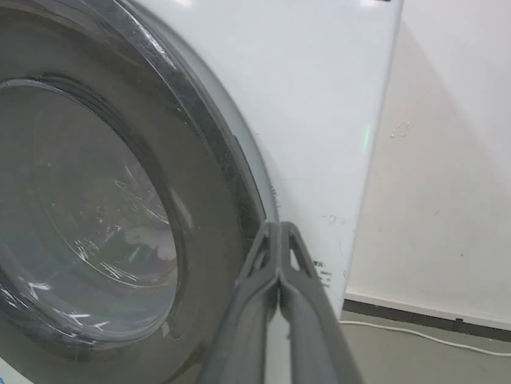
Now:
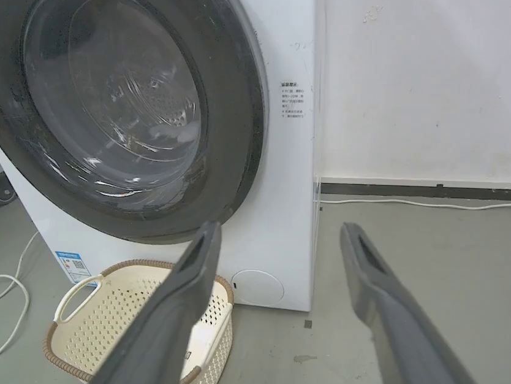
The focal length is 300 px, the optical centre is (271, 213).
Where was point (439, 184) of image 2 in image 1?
[458, 319]
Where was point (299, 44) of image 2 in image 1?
[338, 217]
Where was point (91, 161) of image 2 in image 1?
[36, 287]
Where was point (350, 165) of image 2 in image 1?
[358, 281]
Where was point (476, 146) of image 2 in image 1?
[504, 283]
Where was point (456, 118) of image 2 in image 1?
[484, 250]
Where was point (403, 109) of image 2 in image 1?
[425, 232]
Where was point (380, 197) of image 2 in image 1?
[389, 323]
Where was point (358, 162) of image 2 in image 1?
[367, 279]
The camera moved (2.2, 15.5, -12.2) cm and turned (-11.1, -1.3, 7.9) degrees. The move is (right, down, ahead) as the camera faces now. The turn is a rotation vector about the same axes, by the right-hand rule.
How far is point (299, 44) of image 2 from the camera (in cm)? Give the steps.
Same point in image 1: (338, 217)
Lens distortion: small
With the camera's turn undone = (338, 217) rotated by (11.1, 1.3, -7.9) degrees = (342, 148)
Parallax in y = 148 - 44 = 104 px
Pixels from centre = 148 - 213 = -65 px
Depth = (focal length × move down - pixels from centre × move ahead) / parallax = (300 × 15.5 - (-65) × (-12.2)) / 104 = (4650 - 793) / 104 = 3857 / 104 = 37.1 cm
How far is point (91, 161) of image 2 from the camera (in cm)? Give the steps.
Same point in image 1: (36, 287)
Lens distortion: too large to triangulate
Estimated depth ≈ 54.3 cm
